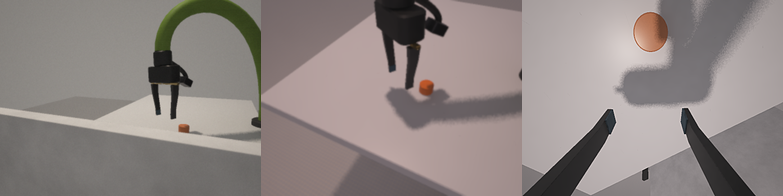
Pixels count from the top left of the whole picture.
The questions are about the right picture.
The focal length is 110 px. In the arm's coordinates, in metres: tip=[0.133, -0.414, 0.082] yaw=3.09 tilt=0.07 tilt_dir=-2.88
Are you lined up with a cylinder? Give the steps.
Cylinder: at (650, 31)
Where the gripper would land: (647, 90)
Offset right in the picture ≈ 0.007 m
Offset up in the picture ≈ 0.075 m
Picture right, in the arm's axes = (cos(yaw), sin(yaw)) = (cos(3.09), sin(3.09)) = (-0.999, 0.052)
Picture up, in the arm's axes = (-sin(yaw), cos(yaw)) = (-0.052, -0.999)
Move = offset right × picture right + offset up × picture up = 0.007 × (-0.999, 0.052) + 0.075 × (-0.052, -0.999) = (-0.011, -0.075) m
Goal = tip + move = (0.133, -0.414) + (-0.011, -0.075) = (0.122, -0.489) m
Length of the move = √((-0.011)² + (-0.075)²) = 0.076 m
Lined up (within 0.02 m)? 0.076 ≥ 0.02, so no
